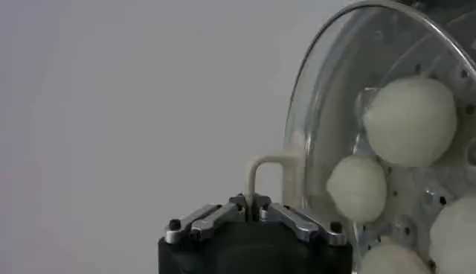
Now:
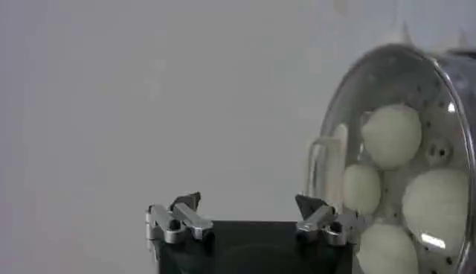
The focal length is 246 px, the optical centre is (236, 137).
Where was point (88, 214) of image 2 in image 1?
[38, 235]
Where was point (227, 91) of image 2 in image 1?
[175, 61]
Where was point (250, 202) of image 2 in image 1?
[226, 191]
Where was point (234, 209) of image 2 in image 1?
[209, 202]
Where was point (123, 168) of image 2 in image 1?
[67, 177]
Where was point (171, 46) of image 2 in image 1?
[89, 10]
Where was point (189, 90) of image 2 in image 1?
[126, 67]
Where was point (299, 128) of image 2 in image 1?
[272, 96]
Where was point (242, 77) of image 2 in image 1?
[191, 40]
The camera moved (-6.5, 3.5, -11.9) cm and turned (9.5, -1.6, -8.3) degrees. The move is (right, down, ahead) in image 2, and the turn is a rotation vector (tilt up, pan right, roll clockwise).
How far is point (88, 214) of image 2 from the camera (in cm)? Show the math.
Same point in image 1: (38, 235)
Lens distortion: small
Without the rotation = (38, 235) rotated by (-9.5, 1.6, 8.3) degrees = (20, 251)
Parallax in x = 20 - 88 = -68 px
Pixels from centre = 20 - 236 = -216 px
Depth = (focal length * move right - pixels from centre * move ahead) / parallax = (246 * (-6.5) - (-216) * (-11.9)) / (-68) = (-1599 - 2570.4) / (-68) = -4169.4 / (-68) = 61.3 cm
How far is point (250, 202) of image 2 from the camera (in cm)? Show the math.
Same point in image 1: (226, 191)
Lens distortion: small
Without the rotation = (226, 191) rotated by (-9.5, 1.6, 8.3) degrees = (221, 234)
Parallax in y = 234 - 202 = 32 px
Pixels from centre = 234 - 137 = 97 px
Depth = (focal length * move down - pixels from centre * move ahead) / parallax = (246 * 3.5 - 97 * (-11.9)) / 32 = (861 - (-1154.3)) / 32 = 2015.3 / 32 = 63.0 cm
